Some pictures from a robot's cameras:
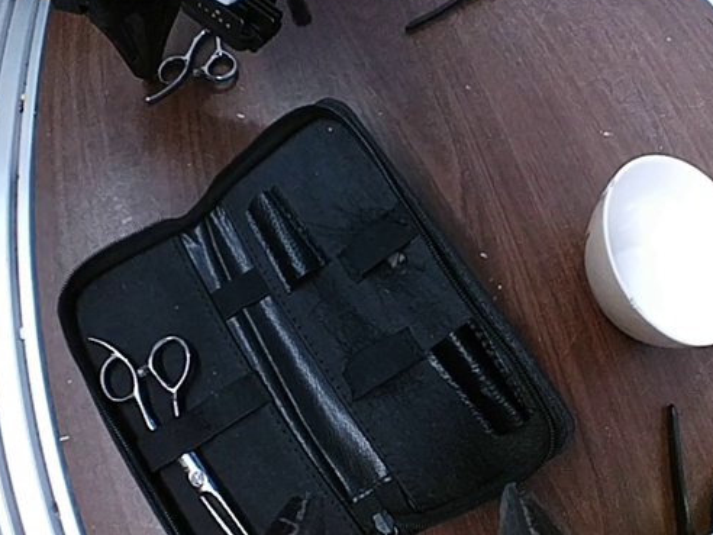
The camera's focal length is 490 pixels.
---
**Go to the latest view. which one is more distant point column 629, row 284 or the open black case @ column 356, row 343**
point column 629, row 284

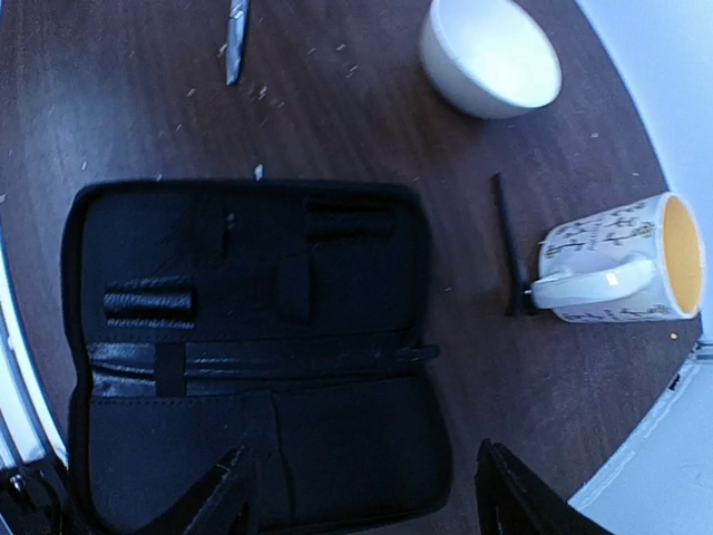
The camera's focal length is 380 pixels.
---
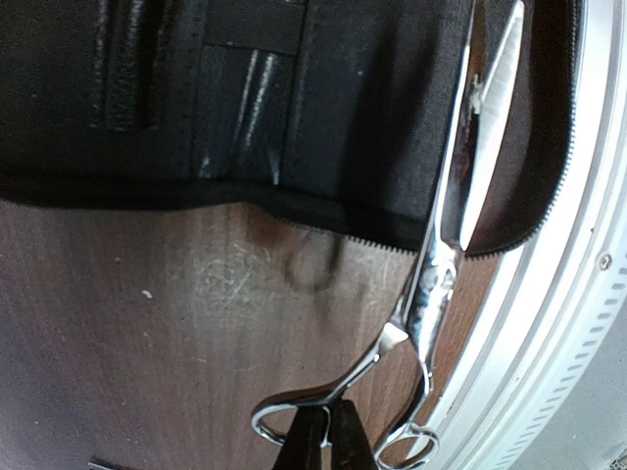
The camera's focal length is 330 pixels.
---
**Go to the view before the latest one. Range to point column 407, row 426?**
8.4 in

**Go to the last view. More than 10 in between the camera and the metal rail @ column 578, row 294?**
no

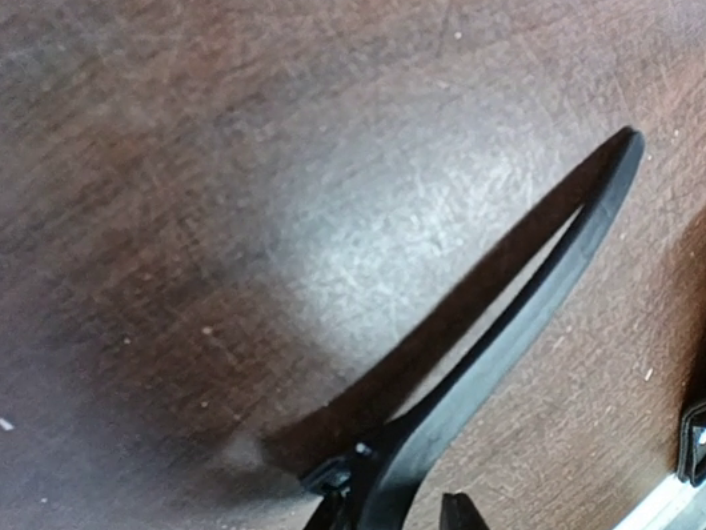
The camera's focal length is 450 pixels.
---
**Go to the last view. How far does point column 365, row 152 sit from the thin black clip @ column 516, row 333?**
1.8 in

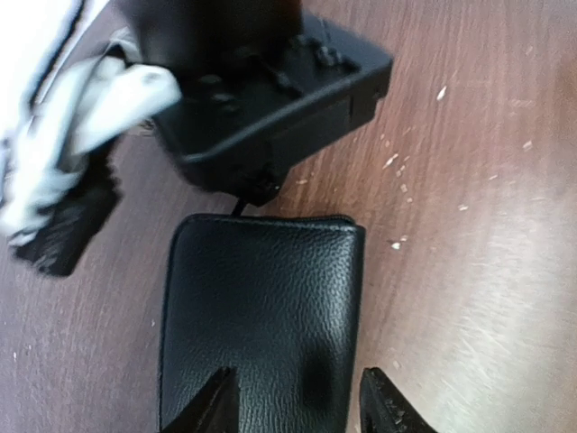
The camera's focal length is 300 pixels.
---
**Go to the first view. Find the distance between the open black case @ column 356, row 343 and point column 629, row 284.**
7.3 in

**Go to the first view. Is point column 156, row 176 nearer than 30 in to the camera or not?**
yes

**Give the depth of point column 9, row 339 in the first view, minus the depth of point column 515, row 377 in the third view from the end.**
3.1 in

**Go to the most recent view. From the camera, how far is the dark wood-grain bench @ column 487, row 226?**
5.7 in

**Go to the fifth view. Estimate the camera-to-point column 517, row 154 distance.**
5.8 in

